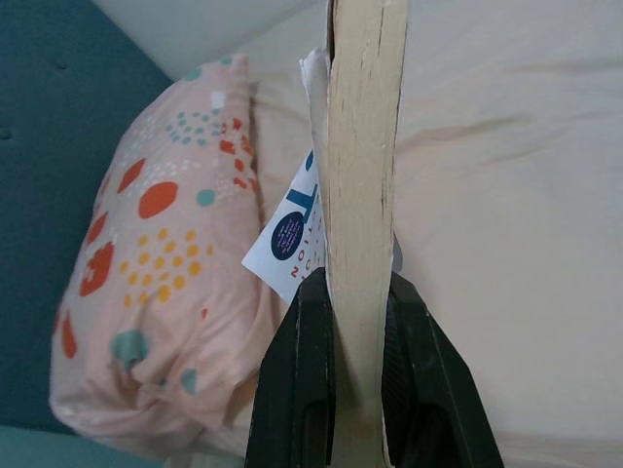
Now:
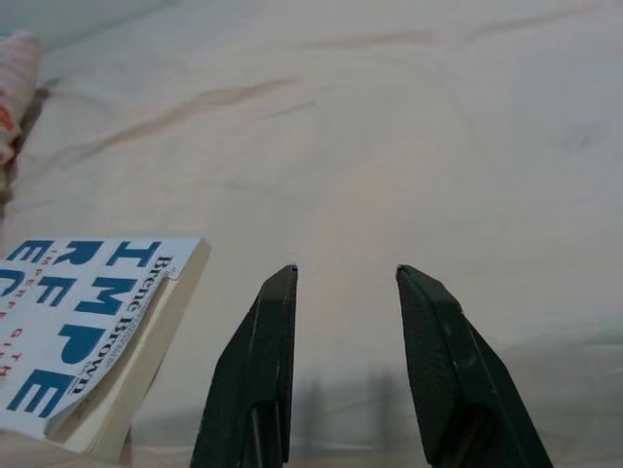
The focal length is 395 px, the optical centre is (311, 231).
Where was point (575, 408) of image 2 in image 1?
out of view
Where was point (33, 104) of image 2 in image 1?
[250, 115]
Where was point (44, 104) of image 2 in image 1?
[256, 114]
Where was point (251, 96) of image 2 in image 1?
[469, 129]
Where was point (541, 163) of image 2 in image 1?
out of view
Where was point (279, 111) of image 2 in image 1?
[504, 153]
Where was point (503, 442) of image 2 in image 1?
on the gripper
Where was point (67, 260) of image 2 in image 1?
hidden
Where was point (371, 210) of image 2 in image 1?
out of view
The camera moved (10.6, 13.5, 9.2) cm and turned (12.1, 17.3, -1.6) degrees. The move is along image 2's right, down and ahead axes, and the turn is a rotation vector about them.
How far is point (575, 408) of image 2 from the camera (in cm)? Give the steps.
Match in image 1: out of view, so can't triangulate
Depth ≈ 18.2 cm
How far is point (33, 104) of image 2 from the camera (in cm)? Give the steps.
Match in image 1: (250, 115)
Lens distortion: small
Without the rotation = (250, 115) rotated by (-12.1, -17.3, 1.6) degrees = (125, 192)
Disparity in x = 125 - 33 = 92 px
Pixels from centre = 125 - 311 = -186 px
Depth = (focal length × move right - pixels from centre × move ahead) / disparity = (395 × 10.6 - (-186) × 9.2) / 92 = (4187 - (-1711.2)) / 92 = 5898.2 / 92 = 64.1 cm
